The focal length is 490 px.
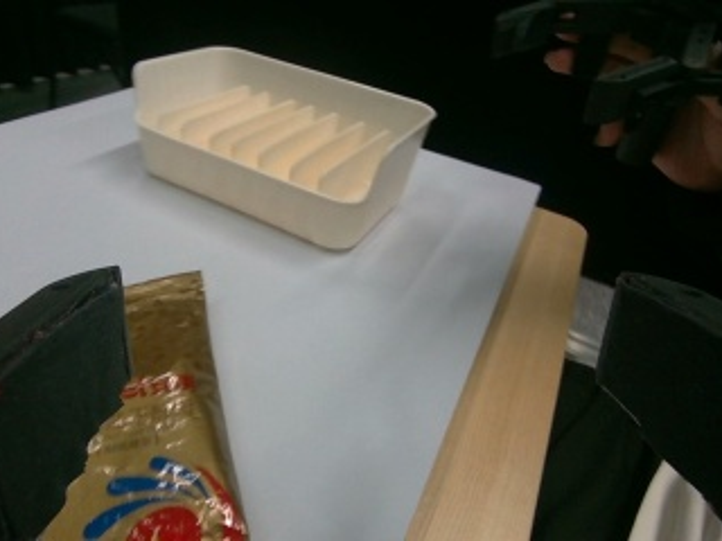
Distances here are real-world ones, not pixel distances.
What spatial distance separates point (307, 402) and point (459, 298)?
0.152 m

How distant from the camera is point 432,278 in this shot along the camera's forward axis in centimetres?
38.4

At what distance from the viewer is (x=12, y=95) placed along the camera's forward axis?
6.656 feet

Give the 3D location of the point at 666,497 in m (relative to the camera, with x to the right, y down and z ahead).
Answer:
(0.159, 0.119, 0.270)

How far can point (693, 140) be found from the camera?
33.4cm

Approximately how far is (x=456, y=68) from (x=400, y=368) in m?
0.614

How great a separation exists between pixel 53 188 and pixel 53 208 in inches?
1.33

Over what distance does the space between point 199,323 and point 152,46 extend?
1.358 m

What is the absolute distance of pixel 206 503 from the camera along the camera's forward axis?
0.619 feet

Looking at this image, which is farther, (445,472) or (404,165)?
(404,165)

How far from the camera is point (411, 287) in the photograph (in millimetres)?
370

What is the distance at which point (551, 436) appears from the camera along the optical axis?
0.989ft

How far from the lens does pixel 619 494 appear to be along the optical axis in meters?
0.275

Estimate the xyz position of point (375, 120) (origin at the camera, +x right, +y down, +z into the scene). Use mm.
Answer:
(12, -137, 449)

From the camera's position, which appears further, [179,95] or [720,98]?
[179,95]

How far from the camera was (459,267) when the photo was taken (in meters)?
0.404

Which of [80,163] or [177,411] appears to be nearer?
[177,411]

